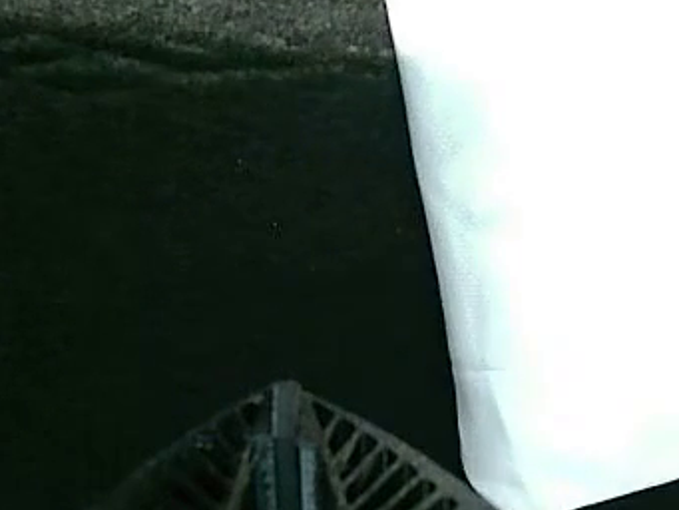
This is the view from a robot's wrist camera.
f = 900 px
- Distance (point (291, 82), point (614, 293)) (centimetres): 9.3
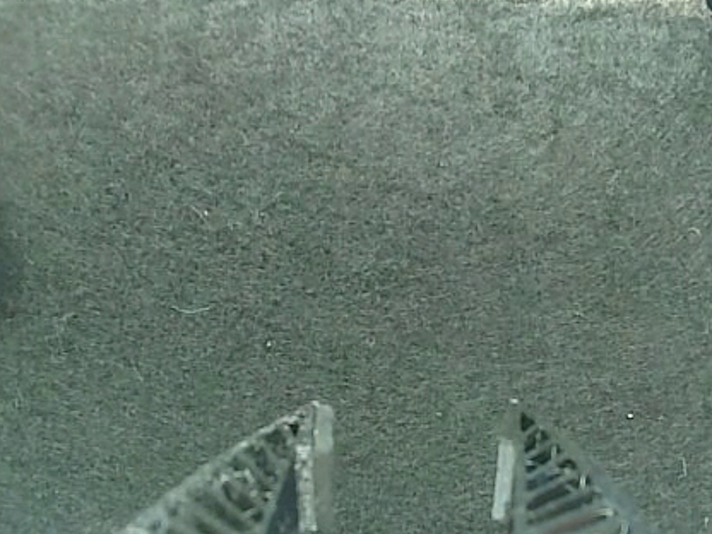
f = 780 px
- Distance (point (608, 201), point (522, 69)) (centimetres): 3.8
